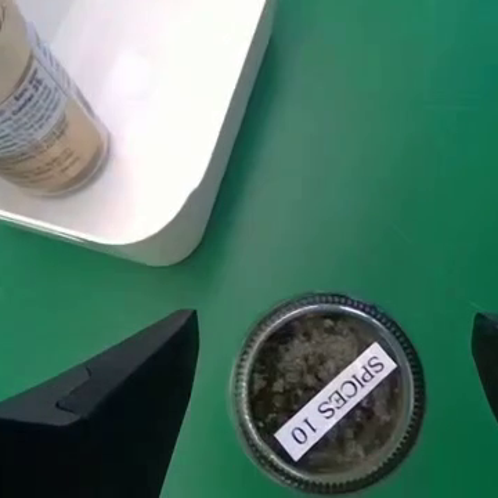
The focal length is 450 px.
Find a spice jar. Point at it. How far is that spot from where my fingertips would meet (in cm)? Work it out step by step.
Where the fingertips would meet: at (325, 331), depth ≈ 11.0 cm
Spice jar: at (329, 394), depth ≈ 12.8 cm
Ahead = object depth − fingertip depth = 12.8 − 11.0 = 1.8 cm
Right of the fingertips ≈ 0.3 cm
Down from the fingertips ≈ 2.1 cm
Straight-line distance = √(ahead² + right² + down²) = √(1.8² + 0.3² + 2.1²) = 2.8 cm
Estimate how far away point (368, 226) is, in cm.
25.4
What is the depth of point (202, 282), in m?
0.242
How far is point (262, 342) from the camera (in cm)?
13.3
